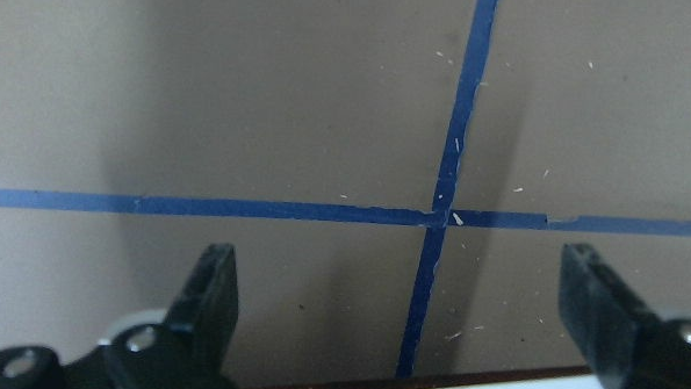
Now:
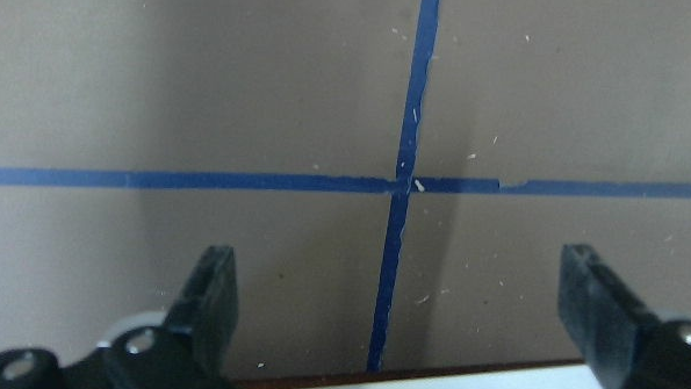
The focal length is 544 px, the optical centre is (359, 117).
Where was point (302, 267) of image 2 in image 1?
[325, 299]
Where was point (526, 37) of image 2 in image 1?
[589, 64]
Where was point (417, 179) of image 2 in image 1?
[455, 212]
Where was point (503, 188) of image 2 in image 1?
[551, 224]
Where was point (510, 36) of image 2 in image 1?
[571, 62]
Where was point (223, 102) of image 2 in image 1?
[244, 127]
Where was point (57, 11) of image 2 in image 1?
[60, 24]
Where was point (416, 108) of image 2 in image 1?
[459, 137]
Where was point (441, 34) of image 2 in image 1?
[493, 58]
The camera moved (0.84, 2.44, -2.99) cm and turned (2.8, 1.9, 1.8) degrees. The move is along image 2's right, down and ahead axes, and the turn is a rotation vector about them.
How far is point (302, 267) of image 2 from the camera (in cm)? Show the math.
In image 1: (325, 299)
Lens distortion: small
Corrected for the turn = (325, 299) rotated by (-2.8, -1.9, -1.8) degrees = (312, 331)
Parallax in y = 331 - 267 = 64 px
Pixels from centre = 331 - 117 = 214 px
Depth = (focal length * move down - pixels from centre * move ahead) / parallax = (544 * 2.44 - 214 * (-2.99)) / 64 = (1327.36 - (-639.86)) / 64 = 1967.22 / 64 = 30.7 cm
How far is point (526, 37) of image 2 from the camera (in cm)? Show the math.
In image 1: (589, 64)
Lens distortion: small
Corrected for the turn = (589, 64) rotated by (-2.8, -1.9, -1.8) degrees = (566, 84)
Parallax in y = 84 - 37 = 47 px
Pixels from centre = 84 - 117 = -33 px
Depth = (focal length * move down - pixels from centre * move ahead) / parallax = (544 * 2.44 - (-33) * (-2.99)) / 47 = (1327.36 - 98.67) / 47 = 1228.69 / 47 = 26.1 cm
